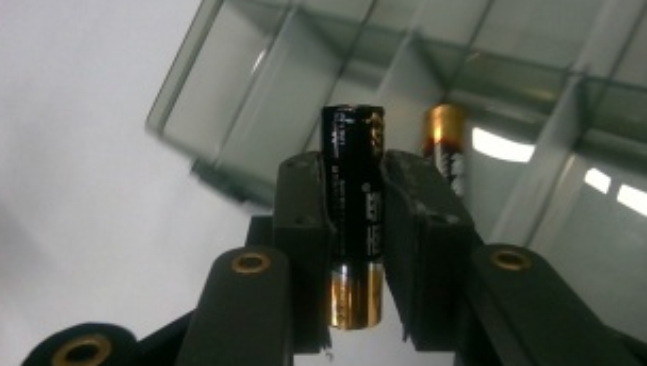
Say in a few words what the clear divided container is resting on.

a white surface

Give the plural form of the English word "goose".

The plural is "geese".

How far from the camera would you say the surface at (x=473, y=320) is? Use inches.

2.9 inches

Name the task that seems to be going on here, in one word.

Sorting

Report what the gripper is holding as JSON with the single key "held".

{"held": "battery"}

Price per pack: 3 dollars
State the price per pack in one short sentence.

The price per pack is 3 dollars.

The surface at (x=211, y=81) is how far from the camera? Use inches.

8.1 inches

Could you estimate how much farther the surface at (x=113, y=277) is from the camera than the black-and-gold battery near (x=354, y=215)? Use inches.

5.9 inches

